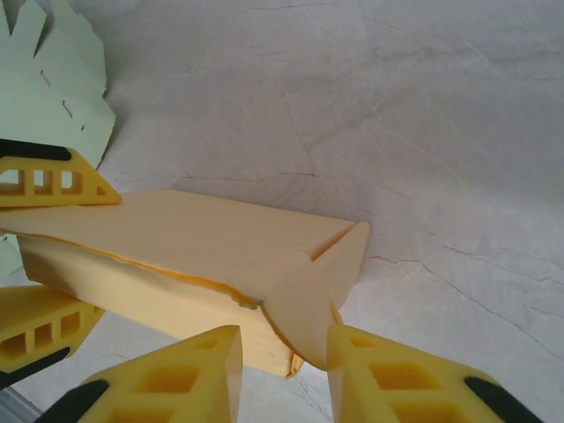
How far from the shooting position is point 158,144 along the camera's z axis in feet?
0.901

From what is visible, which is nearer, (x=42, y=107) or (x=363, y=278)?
(x=363, y=278)

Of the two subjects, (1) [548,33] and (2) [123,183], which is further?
(2) [123,183]

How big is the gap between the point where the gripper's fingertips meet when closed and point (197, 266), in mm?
32

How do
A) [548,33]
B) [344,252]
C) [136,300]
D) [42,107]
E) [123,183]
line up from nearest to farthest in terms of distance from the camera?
[136,300]
[344,252]
[548,33]
[123,183]
[42,107]

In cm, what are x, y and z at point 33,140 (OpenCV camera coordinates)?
(-23.7, -7.0, 33.3)

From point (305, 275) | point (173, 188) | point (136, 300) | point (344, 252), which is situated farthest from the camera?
point (173, 188)

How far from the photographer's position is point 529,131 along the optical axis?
180 mm

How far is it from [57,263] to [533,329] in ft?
0.771

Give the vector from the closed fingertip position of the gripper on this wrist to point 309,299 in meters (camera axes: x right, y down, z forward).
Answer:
(0.009, -0.008, 0.017)

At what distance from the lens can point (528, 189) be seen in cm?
18.0

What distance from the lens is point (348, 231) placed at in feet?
0.598

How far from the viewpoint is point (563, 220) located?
0.573 ft

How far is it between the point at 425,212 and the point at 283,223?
3.34 inches

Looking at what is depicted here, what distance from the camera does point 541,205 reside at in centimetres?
17.8

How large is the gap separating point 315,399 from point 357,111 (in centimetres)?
18.7

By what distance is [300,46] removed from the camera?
229 mm

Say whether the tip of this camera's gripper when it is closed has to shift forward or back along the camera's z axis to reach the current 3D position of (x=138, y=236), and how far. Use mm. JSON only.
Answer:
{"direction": "forward", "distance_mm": 33}

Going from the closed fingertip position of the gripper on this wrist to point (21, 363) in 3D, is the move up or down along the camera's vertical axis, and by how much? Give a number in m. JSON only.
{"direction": "down", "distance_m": 0.028}

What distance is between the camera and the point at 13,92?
345mm

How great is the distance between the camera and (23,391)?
1.108 feet

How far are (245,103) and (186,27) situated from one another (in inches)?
3.27

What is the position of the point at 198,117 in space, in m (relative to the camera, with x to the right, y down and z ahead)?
(-0.059, -0.071, 0.260)

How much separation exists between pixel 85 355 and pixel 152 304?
23.2 centimetres

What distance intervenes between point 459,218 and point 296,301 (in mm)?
134

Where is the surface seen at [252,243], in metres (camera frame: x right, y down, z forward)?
(-0.010, 0.012, 0.133)

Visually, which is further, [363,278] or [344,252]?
[363,278]
